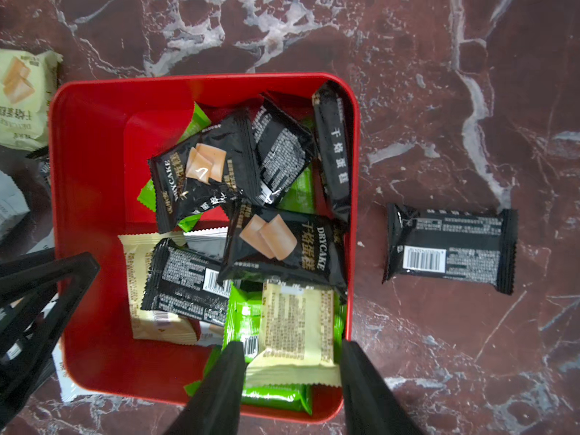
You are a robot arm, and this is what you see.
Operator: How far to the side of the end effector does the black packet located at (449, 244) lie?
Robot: right by 4.2 inches
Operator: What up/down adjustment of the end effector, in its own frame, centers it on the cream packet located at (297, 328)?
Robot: down by 1.2 inches
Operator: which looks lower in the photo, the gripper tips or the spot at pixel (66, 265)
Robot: the gripper tips
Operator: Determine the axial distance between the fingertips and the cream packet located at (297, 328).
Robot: 1.5 inches
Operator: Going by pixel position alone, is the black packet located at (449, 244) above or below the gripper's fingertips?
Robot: above
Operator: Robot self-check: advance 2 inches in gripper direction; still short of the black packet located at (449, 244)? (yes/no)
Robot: yes
